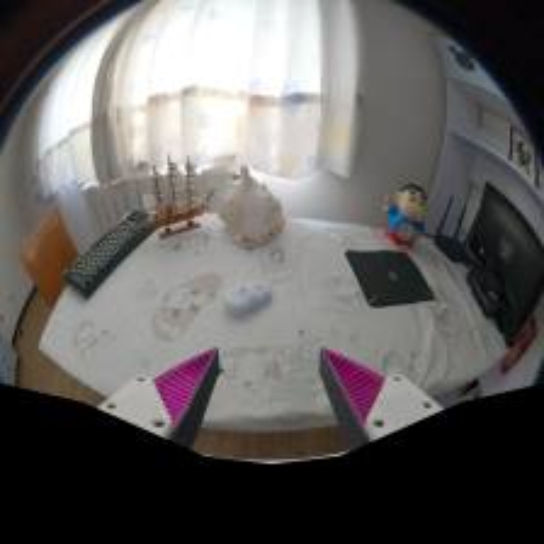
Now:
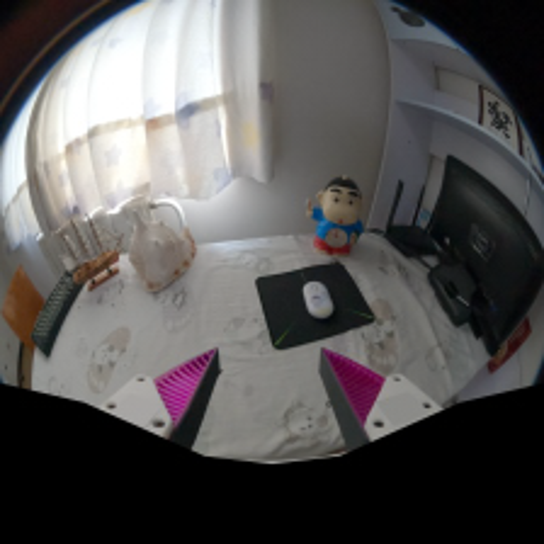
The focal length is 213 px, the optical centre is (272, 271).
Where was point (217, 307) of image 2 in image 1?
[315, 267]
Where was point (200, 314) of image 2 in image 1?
[300, 271]
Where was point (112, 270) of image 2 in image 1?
[193, 223]
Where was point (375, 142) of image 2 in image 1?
[430, 162]
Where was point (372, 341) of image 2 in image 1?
[435, 312]
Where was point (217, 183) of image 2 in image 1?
[308, 167]
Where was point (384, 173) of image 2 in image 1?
[435, 190]
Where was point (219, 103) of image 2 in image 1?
[319, 100]
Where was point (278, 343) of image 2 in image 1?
[372, 302]
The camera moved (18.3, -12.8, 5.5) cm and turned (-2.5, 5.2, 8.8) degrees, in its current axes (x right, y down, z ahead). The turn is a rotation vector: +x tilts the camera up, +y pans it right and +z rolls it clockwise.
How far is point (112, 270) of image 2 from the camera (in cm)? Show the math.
Same point in image 1: (193, 223)
Lens distortion: too large to triangulate
Estimated depth ≈ 52.3 cm
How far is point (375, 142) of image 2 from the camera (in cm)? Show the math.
Same point in image 1: (430, 162)
Lens distortion: too large to triangulate
Estimated depth ≈ 66.1 cm
